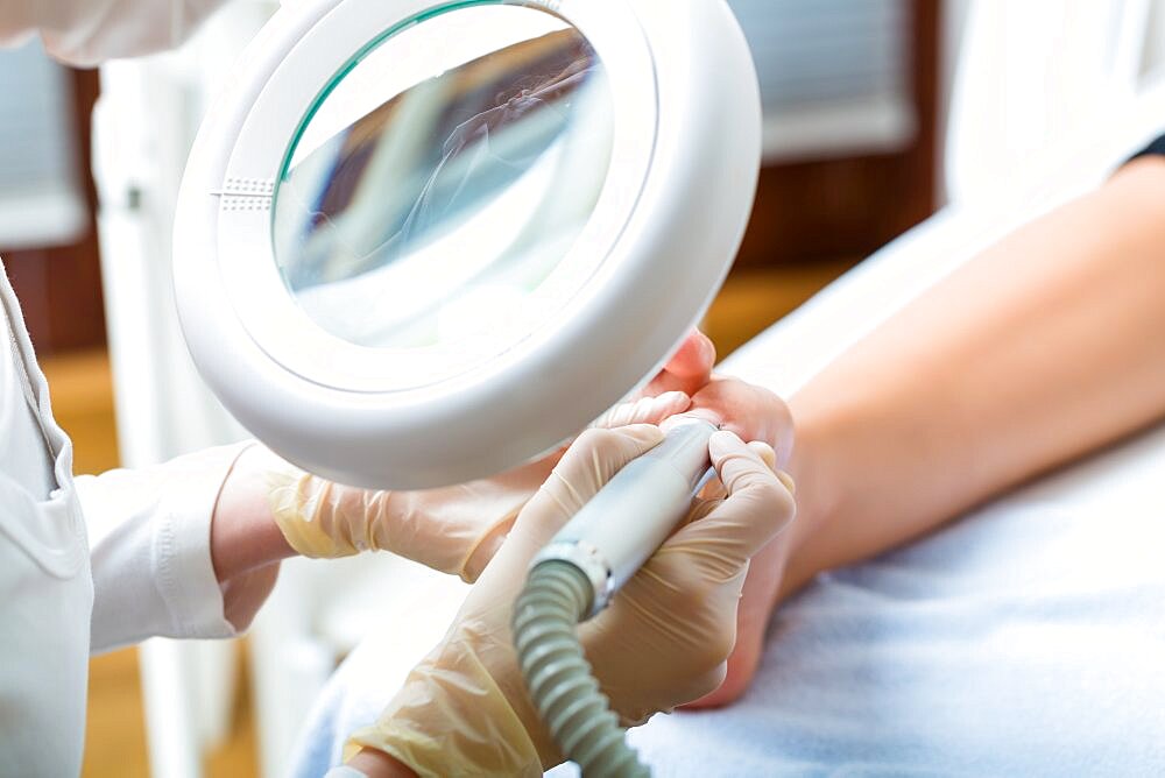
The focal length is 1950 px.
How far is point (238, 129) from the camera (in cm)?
99.6
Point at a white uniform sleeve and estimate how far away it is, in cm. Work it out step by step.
Position in the image: (155, 549)
Endpoints: (141, 639), (169, 462)
Size in pixels = sqrt((169 - 141)^2 + (639 - 462)^2) = 179 px
Physical size ≈ 10.5 cm
Depth = focal length * physical size / size in pixels = 1950 * 10.5 / 179 = 114.4 cm
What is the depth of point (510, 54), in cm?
99.0
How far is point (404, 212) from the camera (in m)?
0.99
